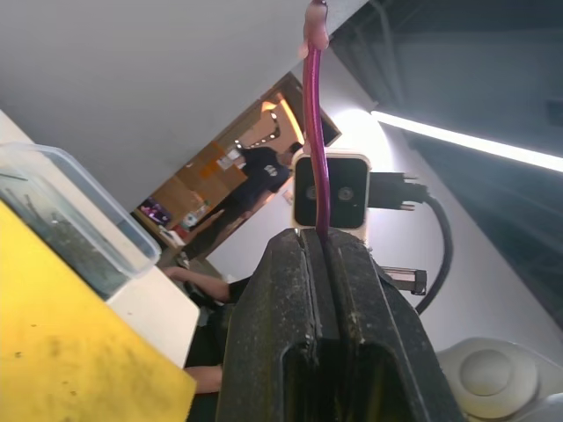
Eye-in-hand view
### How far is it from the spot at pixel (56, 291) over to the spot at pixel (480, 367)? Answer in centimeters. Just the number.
35.4

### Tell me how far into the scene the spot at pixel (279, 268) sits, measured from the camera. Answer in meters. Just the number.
0.069

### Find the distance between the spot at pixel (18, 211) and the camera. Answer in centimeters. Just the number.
36.7

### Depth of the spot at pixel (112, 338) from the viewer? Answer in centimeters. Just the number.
32.6

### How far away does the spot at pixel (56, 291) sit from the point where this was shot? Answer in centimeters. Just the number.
30.5

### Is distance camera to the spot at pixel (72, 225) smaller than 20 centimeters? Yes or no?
no

